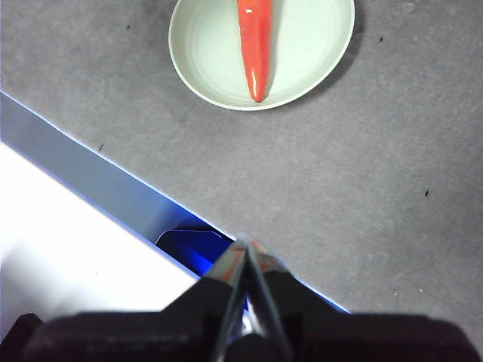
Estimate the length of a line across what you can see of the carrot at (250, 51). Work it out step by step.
True size ≈ 3.0 cm
Edges: (241, 51), (269, 51)
Apparent size = 269 − 241 = 28 px
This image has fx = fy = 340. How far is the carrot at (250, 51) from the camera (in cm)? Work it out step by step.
Distance from the camera = focal length × true size ÷ apparent size = 340 × 3.0 ÷ 28 = 36.4 cm
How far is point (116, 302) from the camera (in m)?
0.352
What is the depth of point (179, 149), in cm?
37.4
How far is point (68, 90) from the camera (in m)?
0.422
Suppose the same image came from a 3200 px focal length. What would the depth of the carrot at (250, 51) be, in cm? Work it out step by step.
Distance from the camera = focal length × true size ÷ apparent size = 3200 × 3.0 ÷ 28 = 342.9 cm
